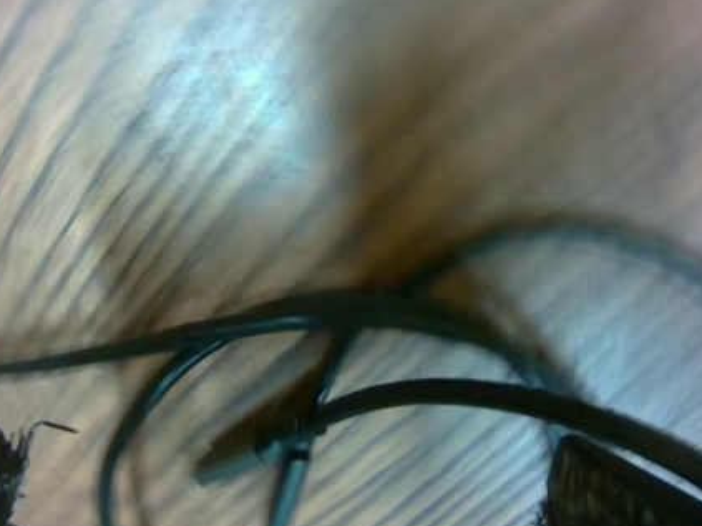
Estimate how far from the lens the point at column 687, row 199 is. Answer in m. -> ~0.118 meters
The point at column 175, row 284 to the point at column 687, row 199, how far in m? -> ~0.111 meters
Tell me how far into the scene the point at column 294, row 113 sits, measured from the camera. Answer in m. -> ~0.111 meters
In this picture, how far from the camera is the point at column 175, row 284 in m? -> ~0.123 meters
How far is the point at column 47, row 57 to the point at column 35, row 19 in m? -> ~0.008 meters
what is distance of the point at column 35, row 19 to the camera
Answer in m. -> ~0.105 meters
Range to the point at column 47, row 57 in m? -> ~0.107 meters
Give me the range from the camera to the point at column 377, row 256. Answer in m. -> ~0.121 meters
